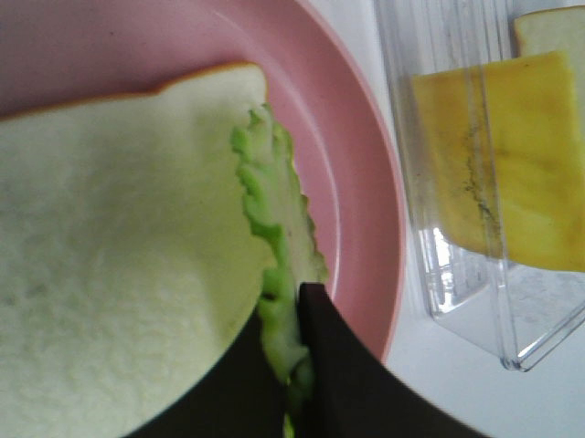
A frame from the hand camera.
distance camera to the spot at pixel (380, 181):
17.9 cm
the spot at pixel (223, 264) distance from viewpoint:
14.4 cm
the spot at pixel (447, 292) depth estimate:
24.8 cm
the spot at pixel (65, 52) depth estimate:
13.5 cm
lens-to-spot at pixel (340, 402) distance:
6.7 cm
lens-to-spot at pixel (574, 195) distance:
15.9 cm
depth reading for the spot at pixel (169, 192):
13.2 cm
